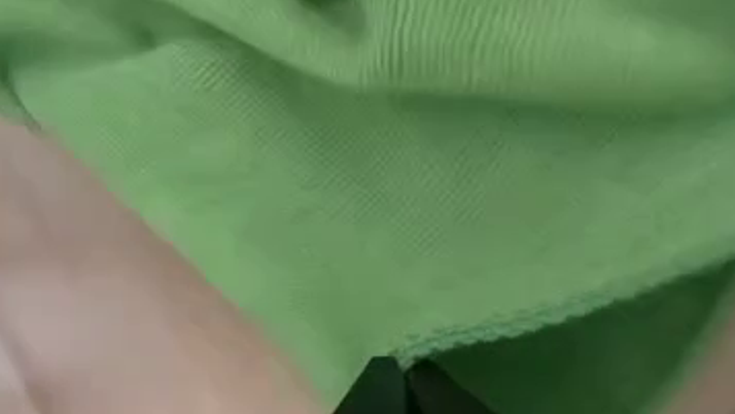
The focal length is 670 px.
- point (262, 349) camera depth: 8 in.
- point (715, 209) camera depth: 5 in.
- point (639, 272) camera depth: 5 in.
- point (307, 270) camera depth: 7 in.
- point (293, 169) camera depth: 7 in.
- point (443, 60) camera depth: 6 in.
